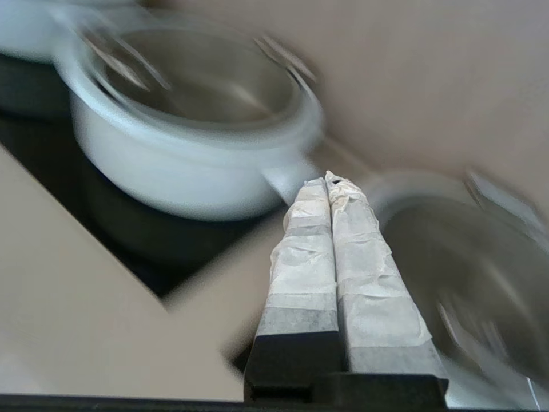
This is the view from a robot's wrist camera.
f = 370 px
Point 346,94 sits sixty-five centimetres from the camera.
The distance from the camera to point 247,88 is sixty-six centimetres.
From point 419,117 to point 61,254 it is fifty-four centimetres.
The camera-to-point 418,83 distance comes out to fifty-seven centimetres.
